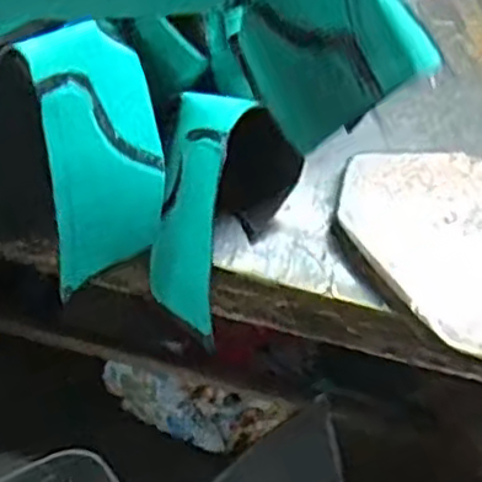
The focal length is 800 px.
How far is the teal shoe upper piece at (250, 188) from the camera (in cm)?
57.4
